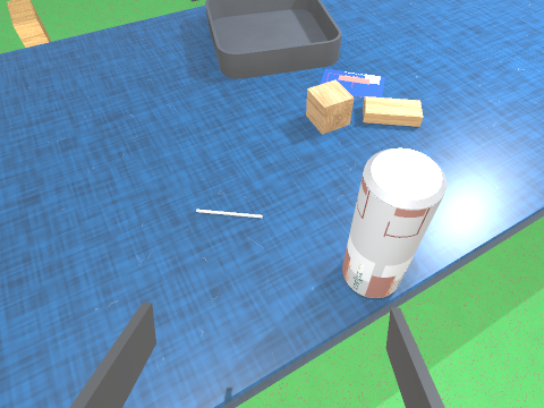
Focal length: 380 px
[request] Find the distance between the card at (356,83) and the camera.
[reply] 20.6 in, roughly.
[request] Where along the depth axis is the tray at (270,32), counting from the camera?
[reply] Estimated at 24.0 in.
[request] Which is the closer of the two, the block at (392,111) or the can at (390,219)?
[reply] Looks like the can.
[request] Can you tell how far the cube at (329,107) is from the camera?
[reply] Looks like 17.0 in.
